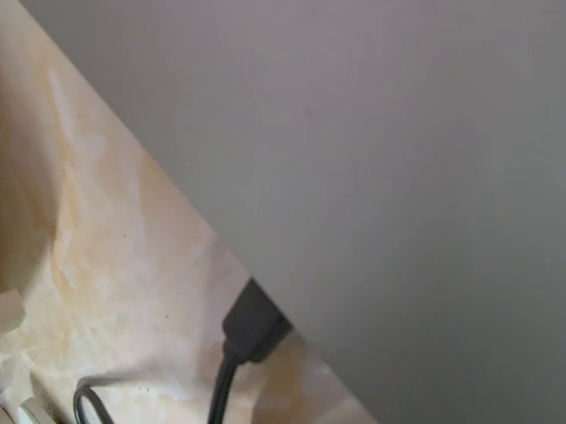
Input: Looking at this photo, what's the depth of the black charger plug seen at x=252, y=323, in inches?
Output: 3.1
Input: Is point x=230, y=379 further away from the camera than point x=80, y=378? Answer yes or no.
Output: no
Input: Checking: how far is point x=127, y=297 from my camera right now, in inches?
Output: 4.4
Input: Which object has the greater depth, point x=64, y=242 or point x=184, y=292?
Output: point x=64, y=242
Input: Please compute the straight-line distance between the black charger plug seen at x=252, y=323 and point x=127, y=297. I need it in inches.
Output: 2.2
Input: Measure how far point x=230, y=379 and point x=24, y=90 are from each other. I need it in inches.
Output: 3.9
Input: Guess how far point x=24, y=90 is from the lens. I need it in inches.
Output: 4.4
Input: Depth to point x=141, y=168, please. I need it in inches.
Output: 3.6
